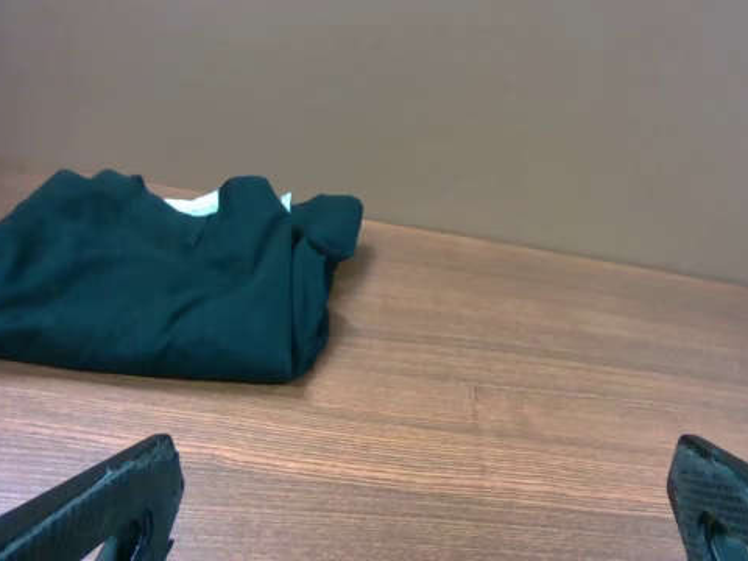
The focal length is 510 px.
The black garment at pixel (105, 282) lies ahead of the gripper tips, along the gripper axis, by 0.237 meters.
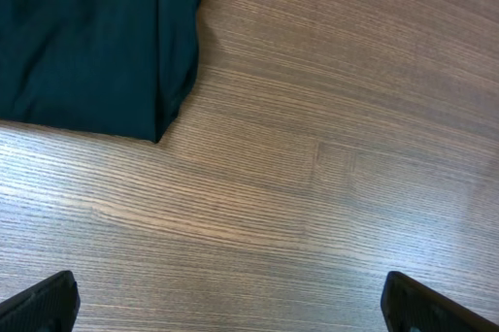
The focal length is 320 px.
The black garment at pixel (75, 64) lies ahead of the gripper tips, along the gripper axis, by 0.131 meters.
